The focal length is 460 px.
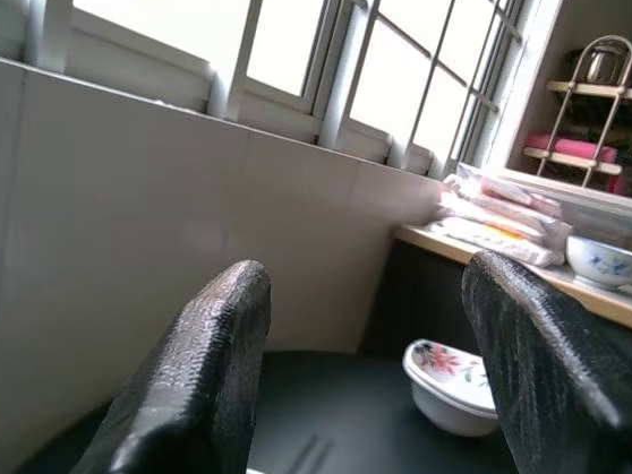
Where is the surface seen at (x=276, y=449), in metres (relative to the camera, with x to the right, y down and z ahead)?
(-0.033, 0.178, 0.383)

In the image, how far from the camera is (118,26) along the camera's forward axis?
0.40 meters

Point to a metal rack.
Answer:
(600, 102)

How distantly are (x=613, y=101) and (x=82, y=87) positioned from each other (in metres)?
1.18

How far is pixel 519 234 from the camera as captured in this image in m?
0.76

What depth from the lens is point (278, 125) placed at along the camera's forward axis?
615 mm

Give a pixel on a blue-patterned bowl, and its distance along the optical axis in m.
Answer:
(609,259), 0.657 m

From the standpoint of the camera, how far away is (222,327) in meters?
0.07

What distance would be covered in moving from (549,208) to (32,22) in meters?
0.73

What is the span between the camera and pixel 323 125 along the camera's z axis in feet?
2.23

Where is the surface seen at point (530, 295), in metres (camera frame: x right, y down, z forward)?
(0.036, 0.010, 0.076)

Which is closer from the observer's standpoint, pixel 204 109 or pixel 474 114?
pixel 204 109

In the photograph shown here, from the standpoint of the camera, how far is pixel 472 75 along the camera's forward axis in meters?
0.97

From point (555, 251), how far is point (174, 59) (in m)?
0.64

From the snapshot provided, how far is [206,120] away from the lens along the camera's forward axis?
1.340 ft

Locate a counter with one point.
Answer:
(612, 301)

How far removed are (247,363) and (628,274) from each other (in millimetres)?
744

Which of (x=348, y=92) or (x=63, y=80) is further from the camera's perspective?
(x=348, y=92)

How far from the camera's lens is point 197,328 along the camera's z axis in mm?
69

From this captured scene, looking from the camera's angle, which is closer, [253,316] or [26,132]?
[253,316]
